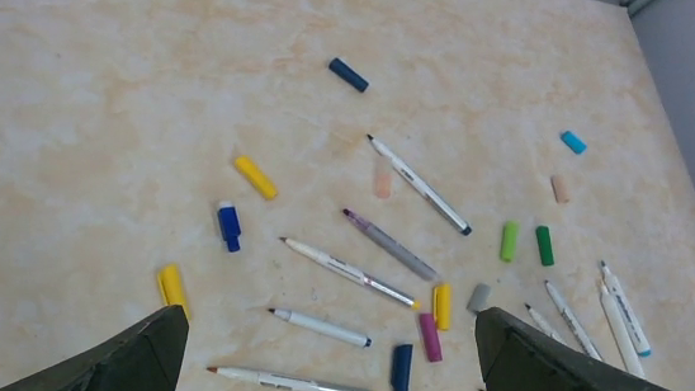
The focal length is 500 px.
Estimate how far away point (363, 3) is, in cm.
51.9
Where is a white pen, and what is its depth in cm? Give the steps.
Pixel: (397, 164)
Edges: (367, 135), (470, 233)
Size in the image = √((470 − 367)² + (233 − 135)²) = 142 px
Real size ≈ 13.5 cm
Depth = focal length × real size ÷ size in the image = 500 × 13.5 ÷ 142 = 47.5 cm
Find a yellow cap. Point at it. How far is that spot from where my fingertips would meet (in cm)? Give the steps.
Where the fingertips would meet: pixel (333, 321), depth ≈ 14.9 cm
Yellow cap: pixel (245, 166), depth ≈ 39.8 cm
Forward = object depth − fingertip depth = 39.8 − 14.9 = 24.9 cm
Right of the fingertips ≈ -6.9 cm
Down from the fingertips ≈ -9.2 cm
Distance = √(forward² + right² + down²) = √(24.9² + (-6.9)² + (-9.2)²) = 27.4 cm
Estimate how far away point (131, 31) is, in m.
0.401
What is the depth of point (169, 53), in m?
0.409
